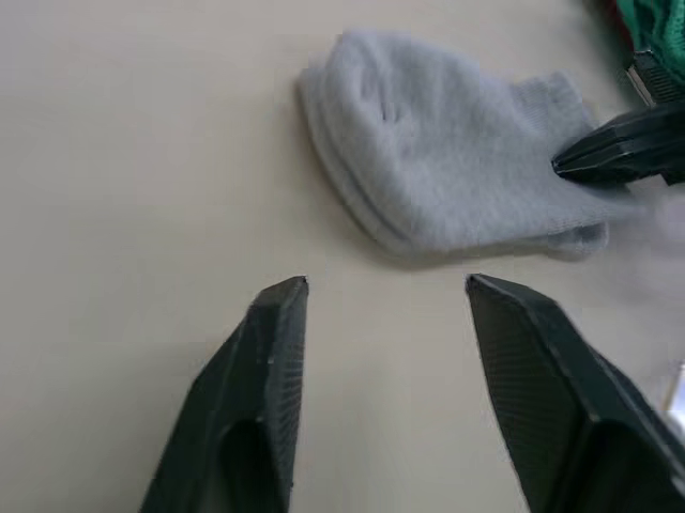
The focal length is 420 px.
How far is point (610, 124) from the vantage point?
210mm

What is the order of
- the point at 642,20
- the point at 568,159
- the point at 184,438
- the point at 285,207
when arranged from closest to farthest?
the point at 184,438, the point at 285,207, the point at 568,159, the point at 642,20

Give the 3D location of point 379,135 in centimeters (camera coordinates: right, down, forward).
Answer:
(1.2, -4.1, 14.3)

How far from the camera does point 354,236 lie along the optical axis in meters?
0.146

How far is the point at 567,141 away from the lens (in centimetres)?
21.4

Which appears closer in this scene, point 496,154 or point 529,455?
point 529,455

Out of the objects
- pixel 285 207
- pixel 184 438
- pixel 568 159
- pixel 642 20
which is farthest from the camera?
pixel 642 20

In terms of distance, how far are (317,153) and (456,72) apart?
0.071 meters

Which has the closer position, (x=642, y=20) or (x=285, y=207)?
(x=285, y=207)

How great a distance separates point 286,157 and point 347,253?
39 millimetres

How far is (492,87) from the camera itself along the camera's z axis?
0.605 ft

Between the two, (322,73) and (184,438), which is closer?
(184,438)

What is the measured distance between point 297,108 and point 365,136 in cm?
3.0

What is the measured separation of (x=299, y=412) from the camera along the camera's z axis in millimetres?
82

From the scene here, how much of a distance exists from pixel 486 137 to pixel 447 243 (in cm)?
6.3

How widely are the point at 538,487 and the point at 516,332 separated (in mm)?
25

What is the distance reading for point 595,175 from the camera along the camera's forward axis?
21.0 cm

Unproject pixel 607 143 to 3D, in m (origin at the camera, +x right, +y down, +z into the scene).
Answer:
(0.131, -0.056, 0.206)

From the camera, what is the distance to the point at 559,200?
0.193 m

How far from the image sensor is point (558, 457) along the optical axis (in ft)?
0.200

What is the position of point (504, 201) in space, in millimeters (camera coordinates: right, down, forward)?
(67, -23, 174)

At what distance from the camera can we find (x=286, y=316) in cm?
7.3

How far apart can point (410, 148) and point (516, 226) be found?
0.179 ft
